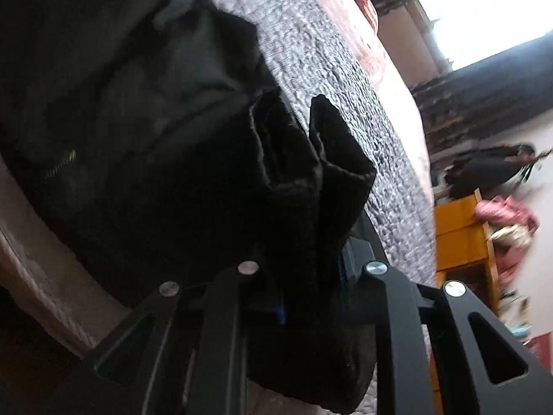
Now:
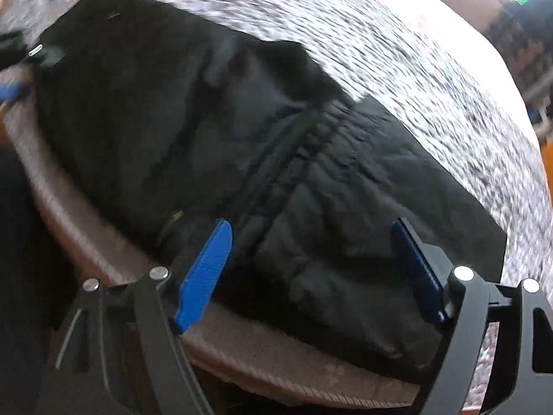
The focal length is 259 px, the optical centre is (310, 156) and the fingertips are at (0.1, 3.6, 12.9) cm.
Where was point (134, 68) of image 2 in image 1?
out of view
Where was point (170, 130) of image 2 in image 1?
[100, 56]
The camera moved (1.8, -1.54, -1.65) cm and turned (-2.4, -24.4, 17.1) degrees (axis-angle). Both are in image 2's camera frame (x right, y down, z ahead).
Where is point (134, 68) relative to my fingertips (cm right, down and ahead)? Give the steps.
Same point in image 1: out of view, so can't triangulate
Depth by eye ≈ 18.3 cm
Right of the camera ≈ -15.8 cm
Down from the camera ≈ -7.9 cm
Offset = (right, down, depth) − fingertips = (-15.8, -7.9, 18.3) − (0.1, 3.6, 12.9) = (-15.9, -11.5, 5.4) cm
Between the fingers? no
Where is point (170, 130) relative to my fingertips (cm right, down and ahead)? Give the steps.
Same point in image 1: (100, 56)
Lens distortion: too large to triangulate
Depth by eye ≈ 17.8 cm
Right of the camera ≈ -10.8 cm
Down from the camera ≈ -2.0 cm
Offset = (right, down, depth) − fingertips = (-10.8, -2.0, 17.8) − (0.1, 3.6, 12.9) = (-10.9, -5.6, 4.9) cm
Between the fingers? no
